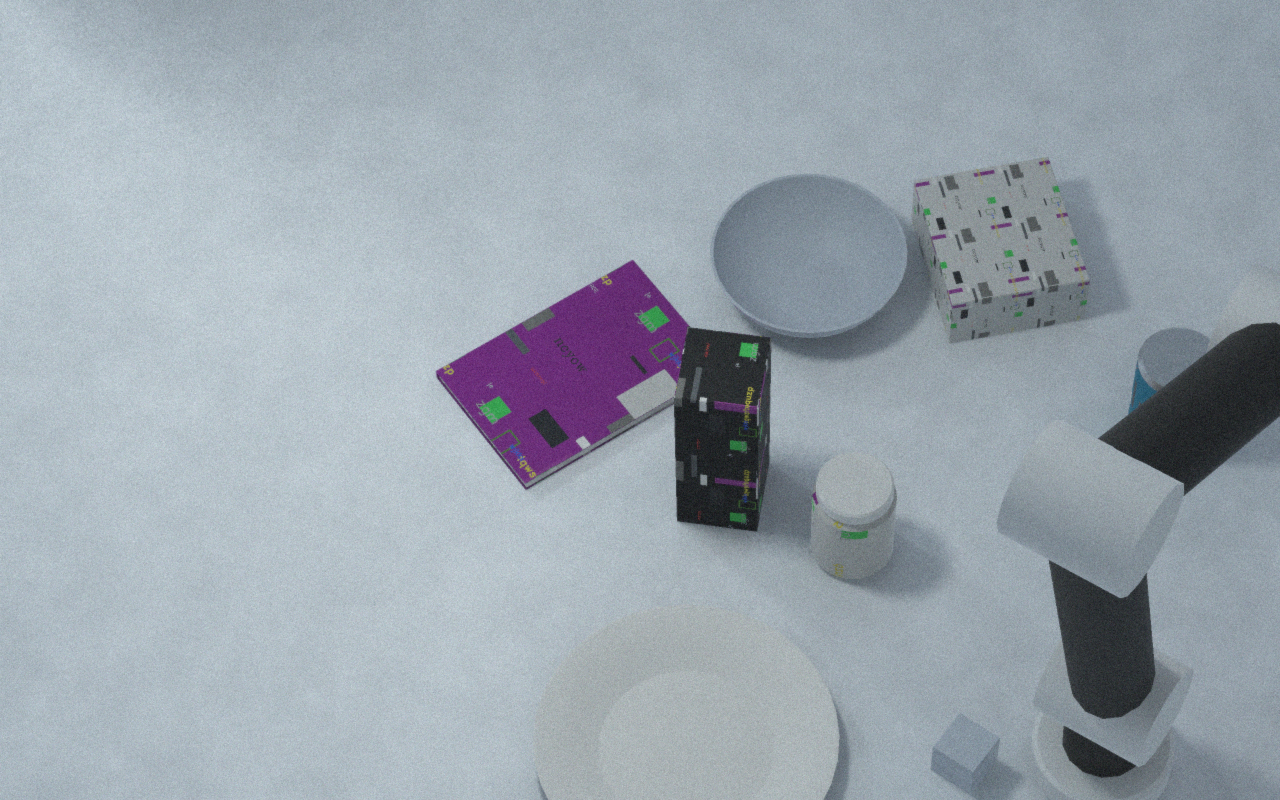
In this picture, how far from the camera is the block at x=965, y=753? 2.87 m.
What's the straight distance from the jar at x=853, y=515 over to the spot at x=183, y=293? 0.69 m.
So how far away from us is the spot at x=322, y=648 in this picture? 2.99 m.
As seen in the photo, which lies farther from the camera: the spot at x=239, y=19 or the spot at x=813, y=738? The spot at x=239, y=19.
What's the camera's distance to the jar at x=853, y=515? 2.93 m.
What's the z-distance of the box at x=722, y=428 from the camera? 2.91 m.
